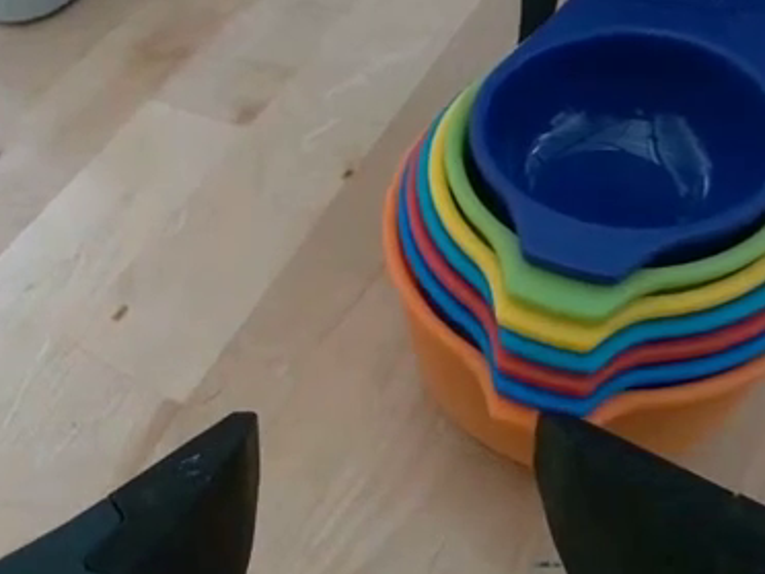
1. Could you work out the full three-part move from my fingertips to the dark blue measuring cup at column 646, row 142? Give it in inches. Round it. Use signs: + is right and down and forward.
[2, -2, 1]
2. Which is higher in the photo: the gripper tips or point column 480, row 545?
the gripper tips
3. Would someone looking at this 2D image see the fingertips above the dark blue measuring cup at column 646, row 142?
no
